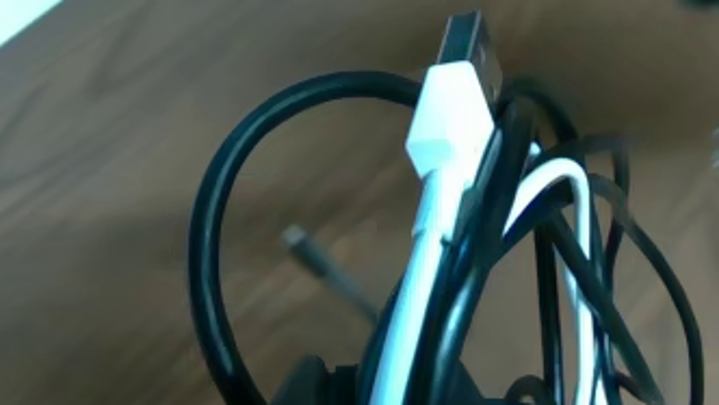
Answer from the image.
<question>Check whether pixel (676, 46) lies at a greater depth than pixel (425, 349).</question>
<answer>yes</answer>
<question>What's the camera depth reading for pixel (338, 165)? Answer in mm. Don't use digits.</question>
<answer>four hundred ninety-eight millimetres</answer>
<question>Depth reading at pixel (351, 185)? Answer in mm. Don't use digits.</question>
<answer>four hundred eighty-nine millimetres</answer>
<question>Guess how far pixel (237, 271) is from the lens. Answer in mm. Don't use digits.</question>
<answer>four hundred fifty-nine millimetres</answer>
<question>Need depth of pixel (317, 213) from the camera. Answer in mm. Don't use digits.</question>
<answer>four hundred seventy-nine millimetres</answer>
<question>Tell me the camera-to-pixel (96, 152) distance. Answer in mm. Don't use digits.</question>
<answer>five hundred fourteen millimetres</answer>
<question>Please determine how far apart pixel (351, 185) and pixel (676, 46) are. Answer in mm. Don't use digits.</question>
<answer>two hundred eighty-five millimetres</answer>
